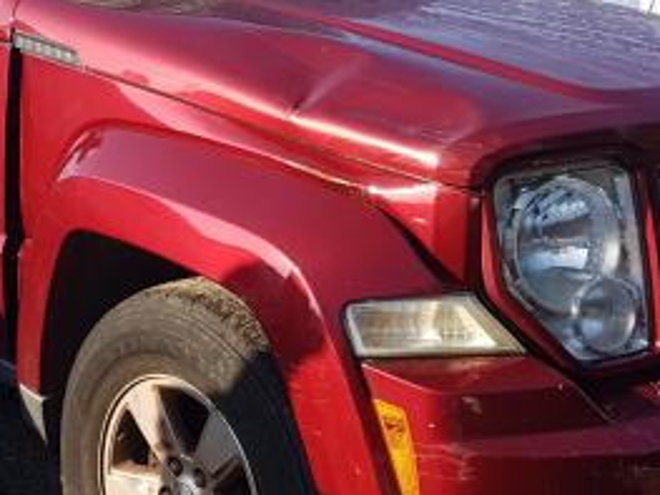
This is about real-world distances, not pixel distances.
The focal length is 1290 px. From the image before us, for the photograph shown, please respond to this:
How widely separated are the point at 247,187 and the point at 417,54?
0.47 meters

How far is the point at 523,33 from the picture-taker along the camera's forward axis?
290cm

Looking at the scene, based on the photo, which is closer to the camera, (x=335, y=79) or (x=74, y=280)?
(x=335, y=79)

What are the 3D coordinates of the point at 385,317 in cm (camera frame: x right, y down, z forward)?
(9, 12, 220)

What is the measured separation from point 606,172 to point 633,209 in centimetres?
8

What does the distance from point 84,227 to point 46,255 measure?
0.70 feet

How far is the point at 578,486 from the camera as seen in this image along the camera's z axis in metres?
2.16

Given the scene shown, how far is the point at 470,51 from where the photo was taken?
2.66 metres

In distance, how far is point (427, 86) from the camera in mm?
2406

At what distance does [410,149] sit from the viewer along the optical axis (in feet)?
7.40

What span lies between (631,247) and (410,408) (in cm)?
52

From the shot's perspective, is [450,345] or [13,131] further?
[13,131]

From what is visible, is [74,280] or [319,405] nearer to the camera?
[319,405]

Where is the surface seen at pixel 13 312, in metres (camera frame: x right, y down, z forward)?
(-0.79, 0.16, 3.22)

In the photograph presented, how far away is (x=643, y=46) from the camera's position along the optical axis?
2.90m

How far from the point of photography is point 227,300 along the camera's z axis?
2.50m

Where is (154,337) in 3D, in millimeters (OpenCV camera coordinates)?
(-349, 178, 2564)

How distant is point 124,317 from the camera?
105 inches

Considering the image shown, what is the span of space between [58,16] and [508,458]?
152cm

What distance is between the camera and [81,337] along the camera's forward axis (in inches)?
120

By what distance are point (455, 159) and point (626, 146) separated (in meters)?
0.35
